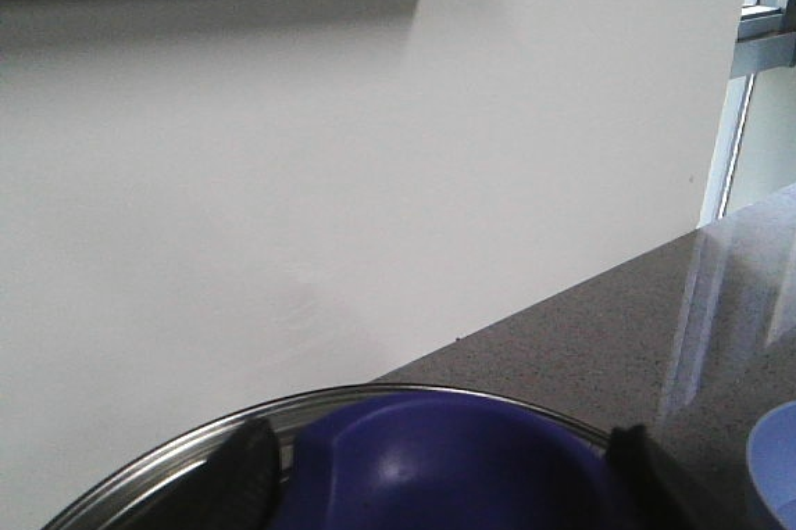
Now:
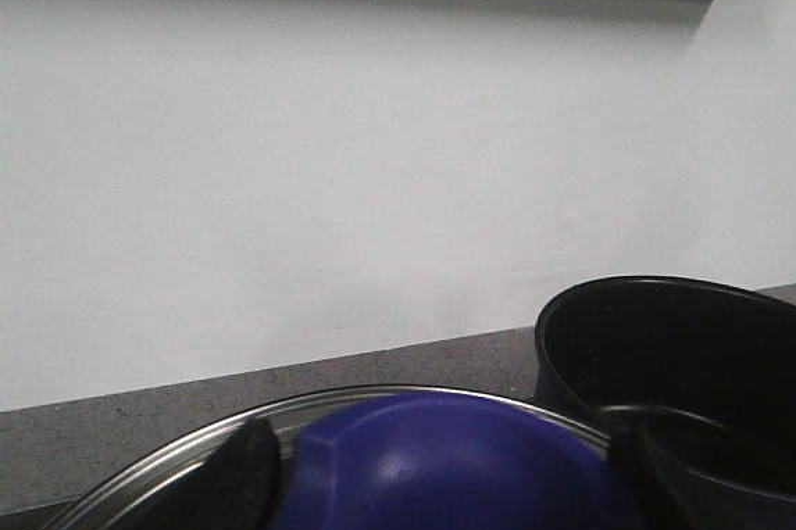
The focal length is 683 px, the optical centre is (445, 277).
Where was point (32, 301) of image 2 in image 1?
out of view
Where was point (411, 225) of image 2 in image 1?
[49, 358]
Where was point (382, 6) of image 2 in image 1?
out of view
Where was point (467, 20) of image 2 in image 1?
[40, 55]
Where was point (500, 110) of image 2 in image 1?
[147, 172]
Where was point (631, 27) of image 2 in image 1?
[319, 27]
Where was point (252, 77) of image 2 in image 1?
out of view
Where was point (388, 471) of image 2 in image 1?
moved
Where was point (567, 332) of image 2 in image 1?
out of view
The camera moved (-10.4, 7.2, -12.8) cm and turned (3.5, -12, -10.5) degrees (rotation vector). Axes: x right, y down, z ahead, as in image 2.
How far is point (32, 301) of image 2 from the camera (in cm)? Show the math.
Same point in image 1: out of view, so can't triangulate
Depth ≈ 41.6 cm
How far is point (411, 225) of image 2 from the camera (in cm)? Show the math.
Same point in image 1: (49, 358)
Lens distortion: small
Without the rotation = (49, 358) rotated by (-3.5, 12, 10.5) degrees = (209, 336)
Parallax in x = 209 - 411 = -202 px
Pixels from centre = 209 - 445 = -236 px
Depth = (focal length × move right - pixels from centre × move ahead) / parallax = (683 × (-10.4) - (-236) × (-12.8)) / (-202) = (-7103.2 - 3020.8) / (-202) = -10124 / (-202) = 50.1 cm
